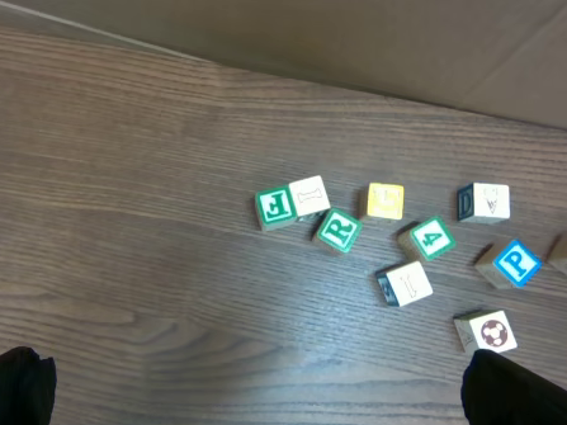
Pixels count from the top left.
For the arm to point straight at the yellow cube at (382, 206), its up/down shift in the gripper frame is 0.068 metres down.
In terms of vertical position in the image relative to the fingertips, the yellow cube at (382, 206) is further up.
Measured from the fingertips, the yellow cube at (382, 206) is 0.291 metres away.
